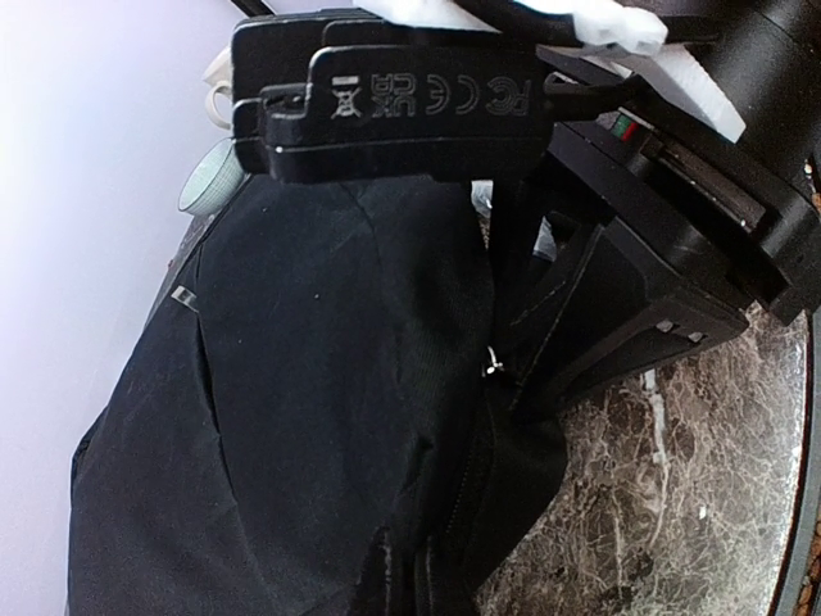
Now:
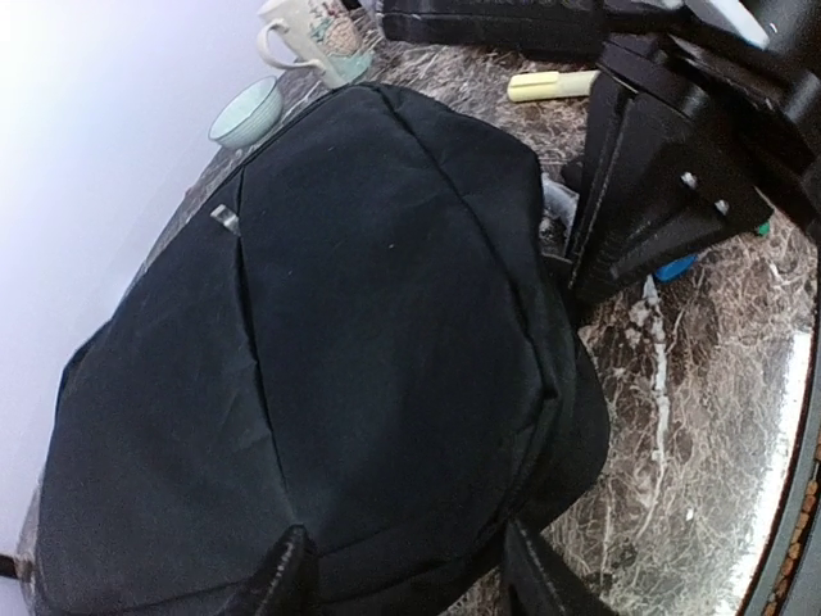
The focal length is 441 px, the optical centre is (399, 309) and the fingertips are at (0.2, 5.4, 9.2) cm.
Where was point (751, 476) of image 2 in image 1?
[762, 460]
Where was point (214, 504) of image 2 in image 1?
[198, 577]
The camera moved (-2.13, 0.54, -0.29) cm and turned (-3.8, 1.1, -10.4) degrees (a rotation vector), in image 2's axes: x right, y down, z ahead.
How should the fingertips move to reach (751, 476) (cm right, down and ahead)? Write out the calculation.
Match in image 1: (762, 460)
Lens distortion: too large to triangulate
Depth by eye ≈ 14.1 cm
Right of the camera ≈ 15.5 cm
Down from the camera ≈ 7.3 cm
From the fingertips = (right, down, depth) − fingertips = (15.5, 7.3, 14.1) − (0.2, 5.4, 9.2) = (15.3, 1.9, 4.9) cm
Between the fingers? no
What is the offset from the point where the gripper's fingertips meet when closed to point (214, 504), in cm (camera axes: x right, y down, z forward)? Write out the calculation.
Match in image 1: (198, 577)
Lens distortion: too large to triangulate
Depth by eye ≈ 15.5 cm
Right of the camera ≈ -7.4 cm
Down from the camera ≈ 7.9 cm
From the fingertips = (right, down, depth) − fingertips = (-7.4, 7.9, 15.5) − (0.2, 5.4, 9.2) = (-7.6, 2.5, 6.3) cm
Between the fingers? no
